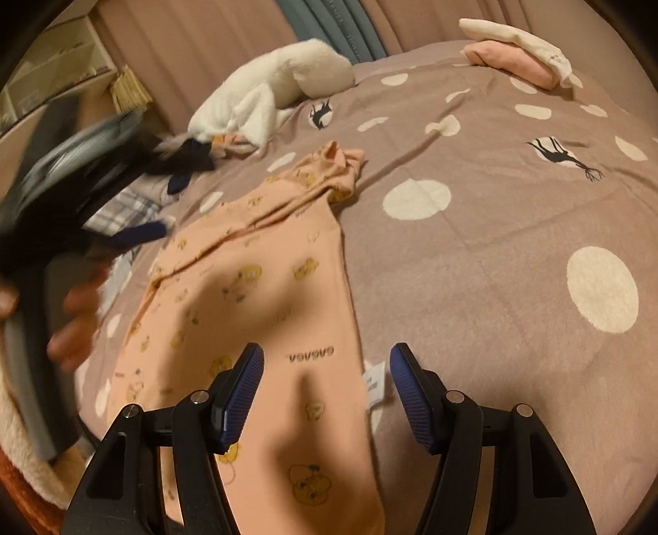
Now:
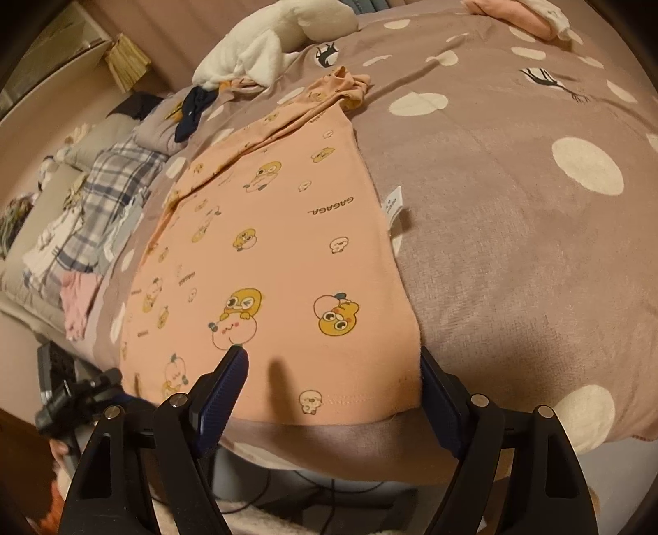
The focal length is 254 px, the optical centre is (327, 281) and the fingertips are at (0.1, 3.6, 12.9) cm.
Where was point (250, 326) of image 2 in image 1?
[228, 470]
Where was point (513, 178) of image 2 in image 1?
[519, 327]
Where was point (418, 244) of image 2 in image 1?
[397, 424]
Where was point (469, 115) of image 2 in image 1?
[473, 218]
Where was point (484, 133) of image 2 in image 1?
[491, 254]
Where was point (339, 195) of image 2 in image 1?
[319, 340]
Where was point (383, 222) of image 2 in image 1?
[363, 398]
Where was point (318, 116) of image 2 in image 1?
[304, 209]
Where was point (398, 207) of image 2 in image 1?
[379, 396]
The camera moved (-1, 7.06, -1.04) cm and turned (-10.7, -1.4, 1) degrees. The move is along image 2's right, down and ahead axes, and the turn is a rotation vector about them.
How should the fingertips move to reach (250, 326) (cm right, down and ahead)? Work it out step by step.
Same point in image 1: (228, 470)
Lens distortion: too large to triangulate
Depth ≈ 15.5 cm
Right of the camera ≈ -5.0 cm
Down from the camera ≈ 2.8 cm
Offset = (right, down, depth) − fingertips = (-5.0, 2.8, 15.5) − (0.1, 3.6, 12.9) = (-5.1, -0.8, 2.6) cm
Between the fingers? no
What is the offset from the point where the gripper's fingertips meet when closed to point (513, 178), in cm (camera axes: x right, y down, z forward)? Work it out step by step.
Same point in image 1: (519, 327)
Lens distortion: too large to triangulate
Depth ≈ 12.1 cm
Right of the camera ≈ 12.0 cm
Down from the camera ≈ -6.7 cm
Offset = (right, down, depth) − fingertips = (12.0, -6.7, 12.1) − (0.1, 3.6, 12.9) = (11.9, -10.3, -0.8) cm
Between the fingers? no
